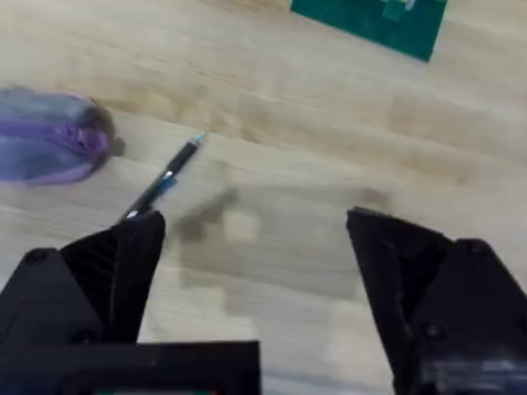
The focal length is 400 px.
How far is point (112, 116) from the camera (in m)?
0.397
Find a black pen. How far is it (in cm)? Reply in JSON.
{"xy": [161, 181], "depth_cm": 39.1}
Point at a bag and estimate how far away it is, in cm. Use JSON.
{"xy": [1, 136], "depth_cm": 29.6}
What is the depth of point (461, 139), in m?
0.436
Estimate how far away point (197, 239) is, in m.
0.398
